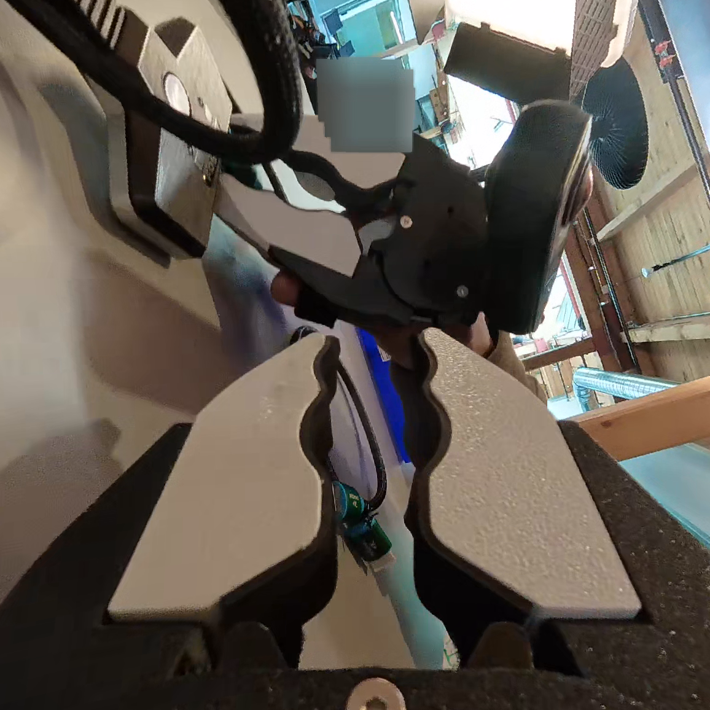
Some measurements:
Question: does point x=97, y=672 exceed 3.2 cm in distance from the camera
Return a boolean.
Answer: true

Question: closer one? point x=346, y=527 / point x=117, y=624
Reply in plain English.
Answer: Point x=117, y=624 is nearer.

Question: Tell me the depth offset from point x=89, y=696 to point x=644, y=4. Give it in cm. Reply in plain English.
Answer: Close to 308.9 cm.

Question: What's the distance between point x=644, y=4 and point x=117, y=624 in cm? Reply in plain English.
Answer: About 424.6 cm apart.

